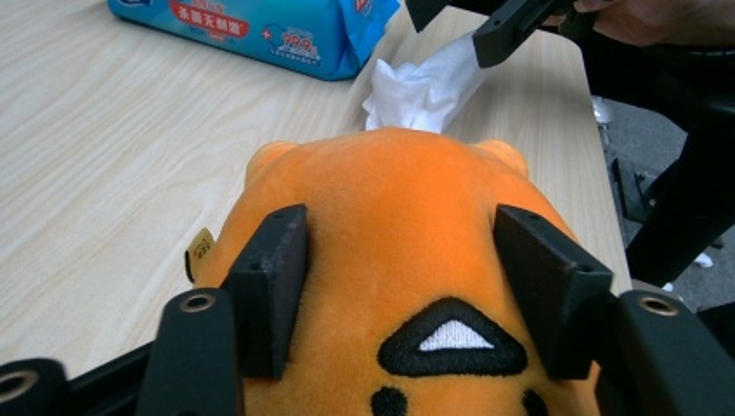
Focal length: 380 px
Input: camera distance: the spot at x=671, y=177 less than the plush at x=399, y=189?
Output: no
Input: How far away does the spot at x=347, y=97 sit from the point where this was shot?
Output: about 0.270 m
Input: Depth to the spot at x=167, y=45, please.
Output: about 0.281 m
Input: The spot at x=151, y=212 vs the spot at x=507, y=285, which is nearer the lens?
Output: the spot at x=507, y=285
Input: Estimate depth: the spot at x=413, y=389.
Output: about 0.068 m
